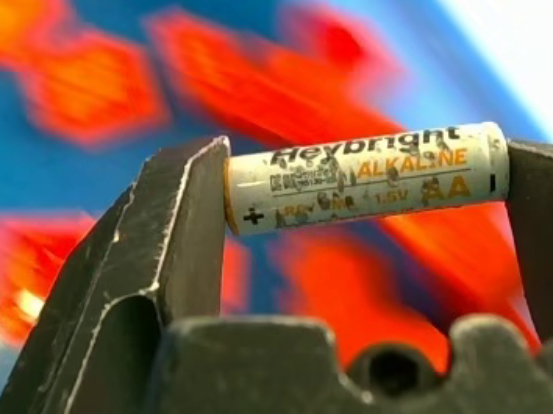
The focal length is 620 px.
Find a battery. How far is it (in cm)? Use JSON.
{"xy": [364, 178], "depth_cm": 10.4}
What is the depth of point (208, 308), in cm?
8.3
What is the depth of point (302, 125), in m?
0.204
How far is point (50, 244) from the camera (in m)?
0.185
